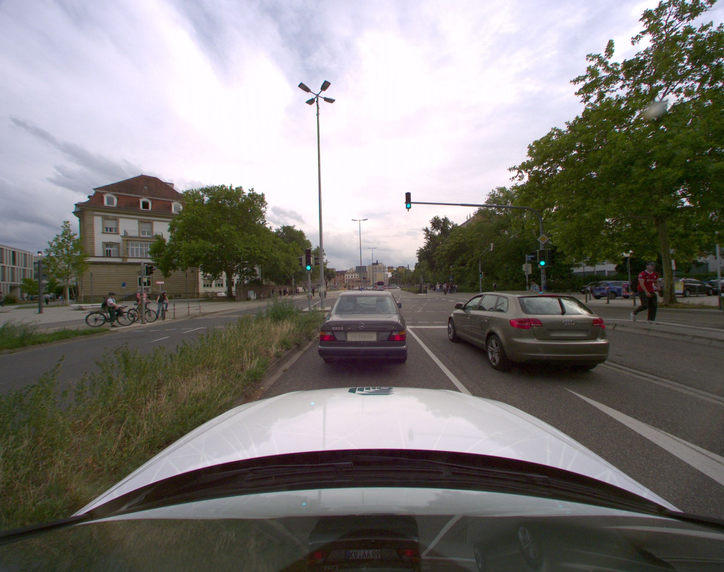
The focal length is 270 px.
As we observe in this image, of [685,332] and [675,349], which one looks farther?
[685,332]

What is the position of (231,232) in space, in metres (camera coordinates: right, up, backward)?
(-16.53, 6.28, -33.08)

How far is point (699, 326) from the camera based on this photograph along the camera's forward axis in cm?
735

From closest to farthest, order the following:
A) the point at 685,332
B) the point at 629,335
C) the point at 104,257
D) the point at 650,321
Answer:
the point at 685,332 < the point at 629,335 < the point at 650,321 < the point at 104,257

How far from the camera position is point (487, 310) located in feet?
18.1

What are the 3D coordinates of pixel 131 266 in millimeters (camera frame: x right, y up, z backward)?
(-37178, 2731, -42730)

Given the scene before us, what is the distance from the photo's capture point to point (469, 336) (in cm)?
628

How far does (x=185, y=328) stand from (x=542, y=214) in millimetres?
20532

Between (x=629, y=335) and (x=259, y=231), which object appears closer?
(x=629, y=335)

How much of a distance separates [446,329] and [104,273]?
53077 mm

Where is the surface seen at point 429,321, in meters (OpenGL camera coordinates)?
(2.76, -1.59, -11.94)

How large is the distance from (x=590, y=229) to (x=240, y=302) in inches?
1333

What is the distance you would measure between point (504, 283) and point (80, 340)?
43595 millimetres

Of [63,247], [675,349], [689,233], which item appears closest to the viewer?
[675,349]

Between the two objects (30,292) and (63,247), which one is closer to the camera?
(63,247)

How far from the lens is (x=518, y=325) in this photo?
4.48 meters

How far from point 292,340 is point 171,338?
18.5 ft

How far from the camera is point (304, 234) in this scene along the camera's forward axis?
72696 mm

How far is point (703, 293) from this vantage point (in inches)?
873

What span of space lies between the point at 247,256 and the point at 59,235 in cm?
1908

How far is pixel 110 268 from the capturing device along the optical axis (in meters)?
41.4

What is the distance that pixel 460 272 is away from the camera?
47.8 m

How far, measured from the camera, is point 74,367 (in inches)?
231
